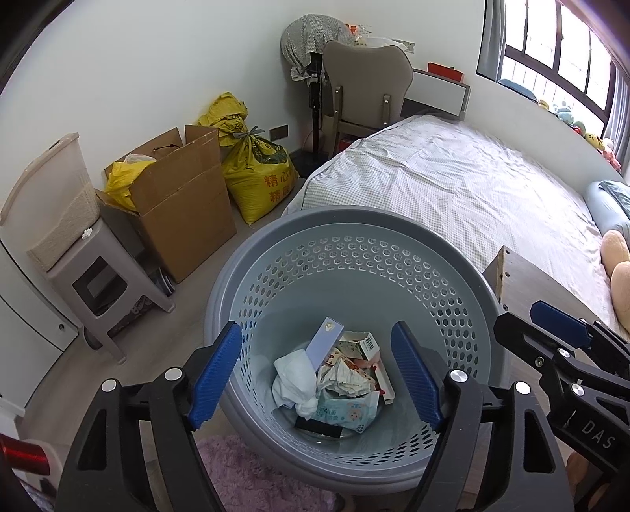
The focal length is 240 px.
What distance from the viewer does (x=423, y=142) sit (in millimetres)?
728

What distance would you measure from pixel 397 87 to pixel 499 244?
2.933ft

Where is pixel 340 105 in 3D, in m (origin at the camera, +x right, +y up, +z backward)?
(0.127, 0.870, -1.078)

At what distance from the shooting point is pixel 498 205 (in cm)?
51.1

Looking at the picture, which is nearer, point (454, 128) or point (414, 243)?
point (414, 243)

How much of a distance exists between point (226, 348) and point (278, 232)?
14.3 cm

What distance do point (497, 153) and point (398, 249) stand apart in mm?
1120

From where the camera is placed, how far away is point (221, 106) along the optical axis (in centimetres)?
86.8

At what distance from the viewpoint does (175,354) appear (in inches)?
29.67

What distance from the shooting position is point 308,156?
158.0 centimetres

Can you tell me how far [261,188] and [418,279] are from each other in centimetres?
101.3

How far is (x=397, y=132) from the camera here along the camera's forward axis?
2.572 ft

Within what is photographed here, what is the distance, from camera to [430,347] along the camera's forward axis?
0.271 m

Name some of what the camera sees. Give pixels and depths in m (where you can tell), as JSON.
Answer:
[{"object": "chair", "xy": [365, 82], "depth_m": 0.894}, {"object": "pale blue box", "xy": [324, 342], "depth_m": 0.344}, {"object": "bed", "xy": [452, 177], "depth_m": 0.572}, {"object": "grey-blue perforated basket", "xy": [354, 214], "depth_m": 0.256}, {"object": "white crumpled tissue", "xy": [295, 380], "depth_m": 0.305}, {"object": "plastic stool", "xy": [98, 284]}]

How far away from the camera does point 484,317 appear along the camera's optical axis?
19.5 centimetres

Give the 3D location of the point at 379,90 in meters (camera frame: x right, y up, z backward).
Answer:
(0.301, 0.850, -0.897)

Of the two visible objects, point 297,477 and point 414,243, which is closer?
point 297,477

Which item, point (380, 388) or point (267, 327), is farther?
point (380, 388)
